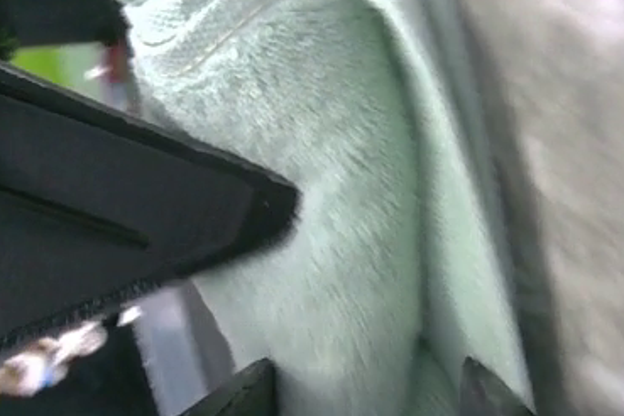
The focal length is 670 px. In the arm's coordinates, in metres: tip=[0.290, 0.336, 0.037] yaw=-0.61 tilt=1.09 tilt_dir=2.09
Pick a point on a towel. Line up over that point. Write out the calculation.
Towel: pixel (293, 53)
Where the gripper would land: (366, 378)
Error right in the image ≈ -0.019 m
Error up in the image ≈ 0.067 m
Image right, in the arm's axes = (cos(yaw), sin(yaw)) = (cos(-0.61), sin(-0.61)) = (0.820, -0.573)
Image up, in the arm's axes = (-sin(yaw), cos(yaw)) = (0.573, 0.820)
Move = error right * image right + error up * image up = -0.019 * (0.820, -0.573) + 0.067 * (0.573, 0.820) = (0.023, 0.066) m
Goal = tip + move = (0.290, 0.336) + (0.023, 0.066) = (0.313, 0.402) m
Length of the move = sqrt(0.023^2 + 0.066^2) = 0.070 m
Lined up to begin with (within 0.02 m)? 0.070 >= 0.02, so no
